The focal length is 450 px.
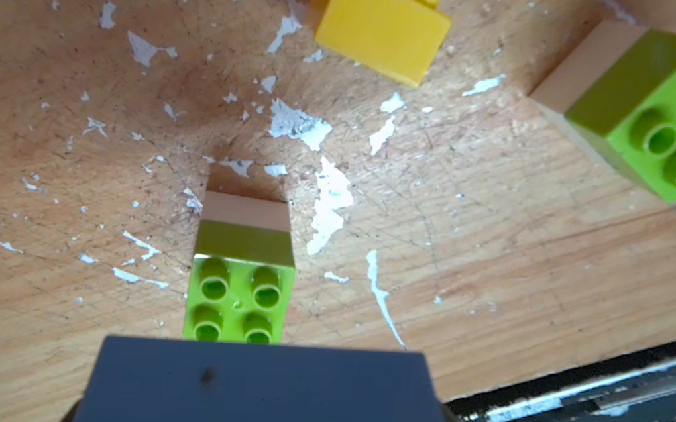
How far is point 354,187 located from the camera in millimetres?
172

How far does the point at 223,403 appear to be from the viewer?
0.241ft

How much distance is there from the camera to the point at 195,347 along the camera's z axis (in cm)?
7.9

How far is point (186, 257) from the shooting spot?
174 millimetres

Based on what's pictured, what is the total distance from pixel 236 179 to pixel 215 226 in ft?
0.080

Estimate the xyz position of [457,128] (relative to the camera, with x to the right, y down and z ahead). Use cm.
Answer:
(4.1, -2.8, 16.9)

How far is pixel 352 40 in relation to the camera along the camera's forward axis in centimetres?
11.6

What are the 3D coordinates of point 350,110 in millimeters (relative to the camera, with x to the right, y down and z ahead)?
(3, -34, 158)

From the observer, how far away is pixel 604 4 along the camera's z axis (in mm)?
159

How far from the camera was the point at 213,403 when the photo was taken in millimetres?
73

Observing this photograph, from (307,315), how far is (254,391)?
0.121 m

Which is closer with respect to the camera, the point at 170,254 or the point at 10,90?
the point at 10,90

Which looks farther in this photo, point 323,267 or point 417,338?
point 417,338

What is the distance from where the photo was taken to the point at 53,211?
154 millimetres

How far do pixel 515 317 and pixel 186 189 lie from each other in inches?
5.85

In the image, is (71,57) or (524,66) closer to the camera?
(71,57)

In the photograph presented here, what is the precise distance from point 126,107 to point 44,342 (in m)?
0.110
